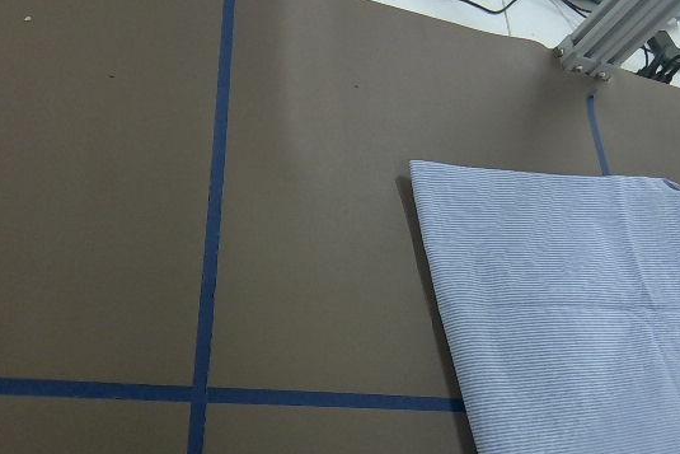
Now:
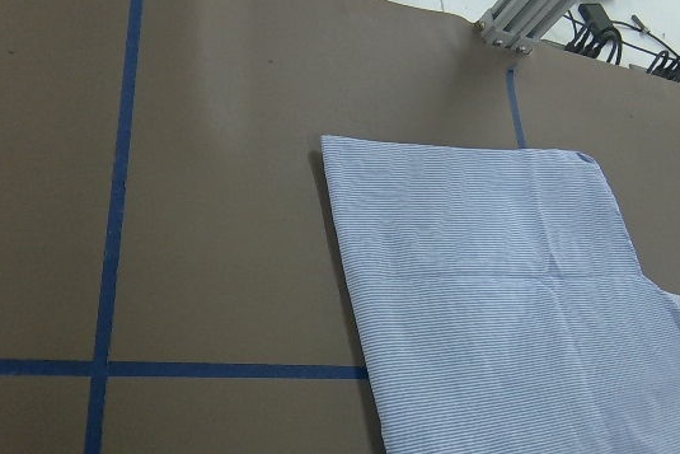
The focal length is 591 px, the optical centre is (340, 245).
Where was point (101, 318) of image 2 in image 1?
[200, 342]
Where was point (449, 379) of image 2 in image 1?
[548, 414]
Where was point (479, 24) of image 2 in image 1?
[559, 50]
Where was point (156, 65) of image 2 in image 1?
[248, 89]
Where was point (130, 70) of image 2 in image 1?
[223, 94]
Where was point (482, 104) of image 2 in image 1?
[564, 130]
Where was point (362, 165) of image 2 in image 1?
[450, 191]
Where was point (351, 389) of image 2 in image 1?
[447, 422]
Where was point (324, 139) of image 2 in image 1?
[413, 164]
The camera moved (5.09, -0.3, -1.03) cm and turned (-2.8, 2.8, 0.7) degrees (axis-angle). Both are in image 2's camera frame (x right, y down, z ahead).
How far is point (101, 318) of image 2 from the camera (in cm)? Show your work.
Same point in image 1: (200, 342)
Lens distortion: small
Corrected for the turn = (200, 342) rotated by (2.8, -2.8, -0.7) degrees = (171, 315)
Parallax in x = 171 - 101 = 70 px
Pixels from centre = 171 - 340 = -169 px
Depth = (focal length · move right - pixels from centre · move ahead) / parallax = (591 · 5.09 - (-169) · (-1.03)) / 70 = (3008.19 - 174.07) / 70 = 2834.12 / 70 = 40.5 cm
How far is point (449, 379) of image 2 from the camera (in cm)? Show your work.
Same point in image 1: (548, 414)
Lens distortion: small
Corrected for the turn = (548, 414) rotated by (2.8, -2.8, -0.7) degrees = (516, 378)
Parallax in x = 516 - 449 = 67 px
Pixels from centre = 516 - 340 = 176 px
Depth = (focal length · move right - pixels from centre · move ahead) / parallax = (591 · 5.09 - 176 · (-1.03)) / 67 = (3008.19 - (-181.28)) / 67 = 3189.47 / 67 = 47.6 cm
